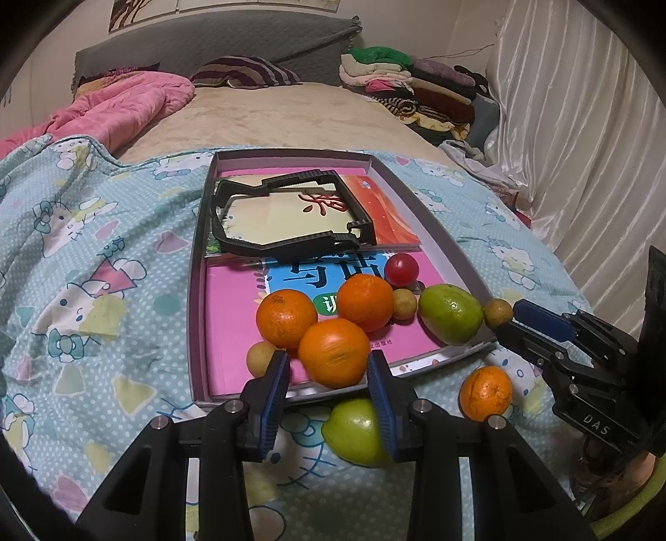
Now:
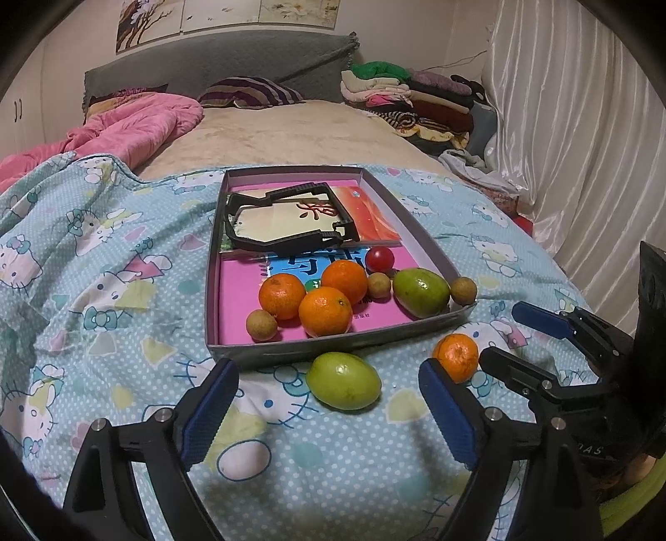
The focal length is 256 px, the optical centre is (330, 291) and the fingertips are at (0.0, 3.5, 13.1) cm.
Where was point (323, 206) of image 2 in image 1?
[330, 198]
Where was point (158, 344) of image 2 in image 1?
[133, 384]
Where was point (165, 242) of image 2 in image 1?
[139, 241]
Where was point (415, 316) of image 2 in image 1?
[443, 342]
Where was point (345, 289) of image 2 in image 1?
[370, 314]
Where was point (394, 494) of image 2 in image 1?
out of view
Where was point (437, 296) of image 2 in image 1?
[473, 324]
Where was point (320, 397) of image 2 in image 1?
[339, 452]
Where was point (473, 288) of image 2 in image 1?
[511, 314]
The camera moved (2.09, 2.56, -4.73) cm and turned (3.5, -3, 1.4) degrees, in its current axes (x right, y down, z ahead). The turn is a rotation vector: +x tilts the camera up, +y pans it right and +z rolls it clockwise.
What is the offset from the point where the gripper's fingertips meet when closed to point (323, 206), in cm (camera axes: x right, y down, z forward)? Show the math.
In image 1: (330, 198)
Lens distortion: small
With the camera's turn undone = (330, 198) rotated by (-3.5, 3, -1.4) degrees = (341, 215)
Shift in x = 341 - 323 = 18 px
Pixels from centre = 341 - 330 = 11 px
Depth = (focal length * move right - pixels from centre * move ahead) / shift = (256 * 2.09 - 11 * (-4.73)) / 18 = (535.04 - (-52.03)) / 18 = 587.07 / 18 = 32.6 cm
Right of the camera: about -1.0 cm
Down from the camera: about -11.2 cm
From the fingertips = (right, down, depth) - fingertips = (-1.0, -11.2, 32.6) - (0.0, 3.5, 13.1) = (-1.0, -14.7, 19.5) cm
Would the fingertips close on that exact spot? no
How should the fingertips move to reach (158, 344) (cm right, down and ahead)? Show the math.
In image 1: (133, 384)
Lens distortion: too large to triangulate
Depth: about 16.4 cm
Right of the camera: about -13.4 cm
Down from the camera: about 4.1 cm
From the fingertips = (right, down, depth) - fingertips = (-13.4, 4.1, 16.4) - (0.0, 3.5, 13.1) = (-13.4, 0.6, 3.3) cm
Would the fingertips close on that exact spot? no
